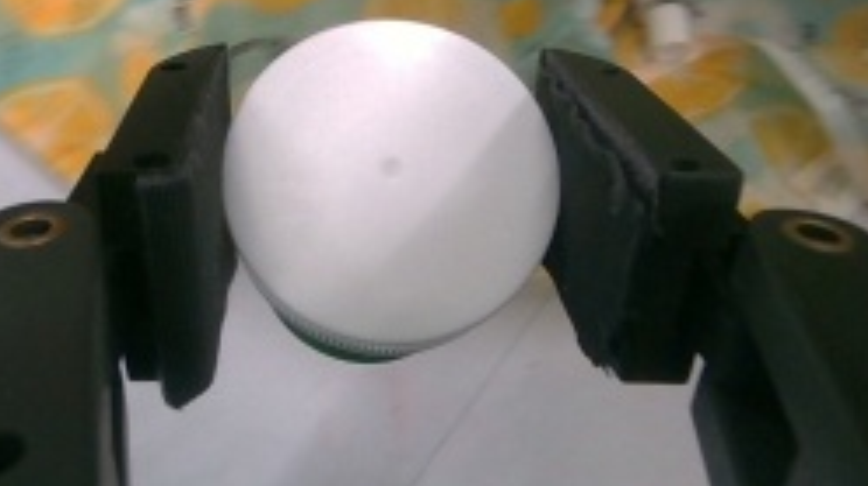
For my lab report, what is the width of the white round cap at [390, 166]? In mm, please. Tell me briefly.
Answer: The real width of the white round cap at [390, 166] is roughly 37 mm.
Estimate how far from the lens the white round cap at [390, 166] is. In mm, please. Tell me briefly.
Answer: The white round cap at [390, 166] appears at a camera distance of 80 mm.
